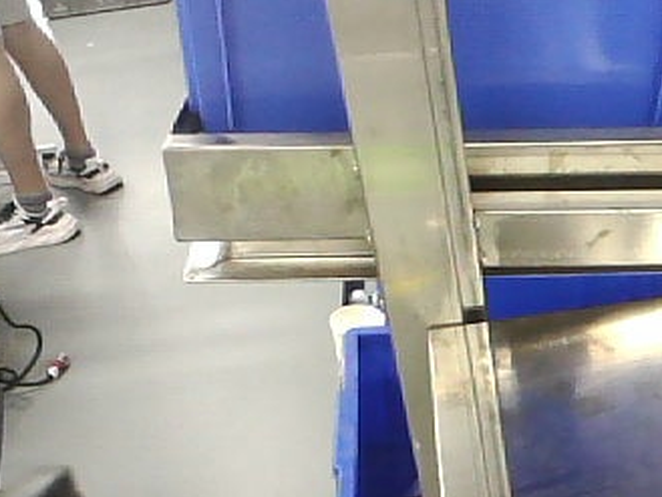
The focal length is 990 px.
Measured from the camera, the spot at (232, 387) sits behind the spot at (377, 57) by 1.40 metres.
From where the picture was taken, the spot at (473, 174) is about 0.63 metres away.
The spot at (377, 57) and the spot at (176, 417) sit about 1.45 metres from each other.
